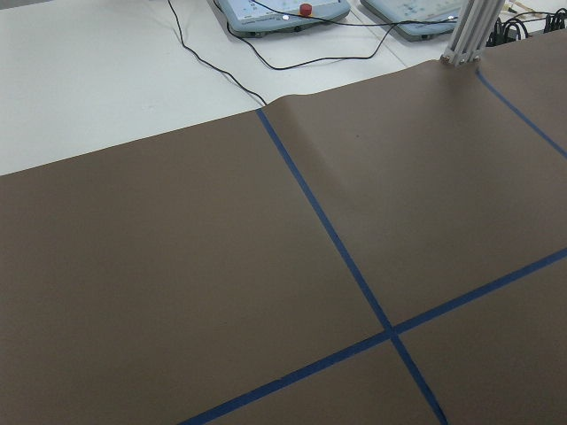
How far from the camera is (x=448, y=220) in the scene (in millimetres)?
548

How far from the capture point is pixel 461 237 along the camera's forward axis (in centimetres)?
53.3

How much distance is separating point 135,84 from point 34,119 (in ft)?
0.67

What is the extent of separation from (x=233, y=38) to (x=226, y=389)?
2.628 ft

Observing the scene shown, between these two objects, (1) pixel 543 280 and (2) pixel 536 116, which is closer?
(1) pixel 543 280

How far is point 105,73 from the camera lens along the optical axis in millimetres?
868

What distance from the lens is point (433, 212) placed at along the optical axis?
0.55 metres

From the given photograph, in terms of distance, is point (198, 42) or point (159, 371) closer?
point (159, 371)

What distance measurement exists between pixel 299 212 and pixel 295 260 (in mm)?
74

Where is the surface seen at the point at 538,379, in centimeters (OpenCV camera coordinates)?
(26.8, 17.4, 43.2)

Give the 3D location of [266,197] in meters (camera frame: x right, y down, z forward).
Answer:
(-0.024, -0.023, 0.559)

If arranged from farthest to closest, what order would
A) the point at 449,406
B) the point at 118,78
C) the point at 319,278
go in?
the point at 118,78 → the point at 319,278 → the point at 449,406

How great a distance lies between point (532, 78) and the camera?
2.414ft

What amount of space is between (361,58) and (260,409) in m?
0.78

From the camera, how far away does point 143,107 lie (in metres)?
0.81

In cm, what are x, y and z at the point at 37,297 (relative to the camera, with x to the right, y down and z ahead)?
(-27.9, 9.3, 46.6)

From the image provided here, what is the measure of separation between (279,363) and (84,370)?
200 mm

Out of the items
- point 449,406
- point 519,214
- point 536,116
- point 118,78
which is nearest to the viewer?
point 449,406

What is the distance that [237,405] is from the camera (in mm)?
408

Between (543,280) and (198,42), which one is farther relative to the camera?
(198,42)

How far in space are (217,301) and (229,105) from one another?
476 mm

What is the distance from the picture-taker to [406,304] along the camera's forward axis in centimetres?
47.7

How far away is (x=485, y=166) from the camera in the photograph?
608 mm
